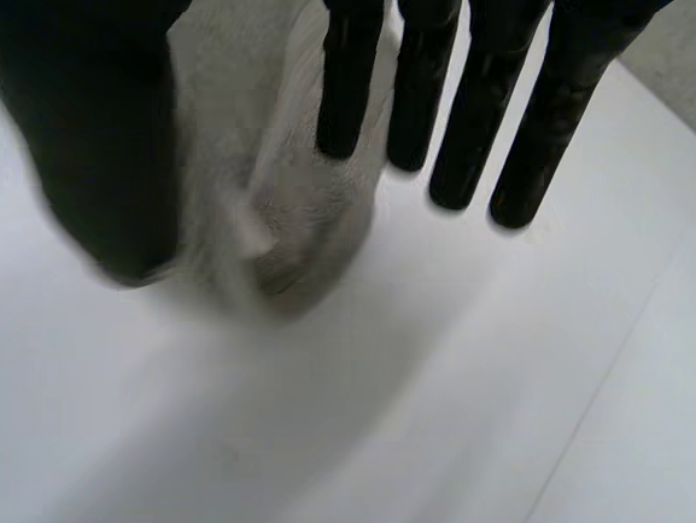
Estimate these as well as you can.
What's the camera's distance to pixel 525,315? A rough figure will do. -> Maybe 30cm.
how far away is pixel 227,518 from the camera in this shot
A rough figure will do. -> I'd say 19cm.
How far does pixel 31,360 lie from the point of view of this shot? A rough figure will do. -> 19cm.
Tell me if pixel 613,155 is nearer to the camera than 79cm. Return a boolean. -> True
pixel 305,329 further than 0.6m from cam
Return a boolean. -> False
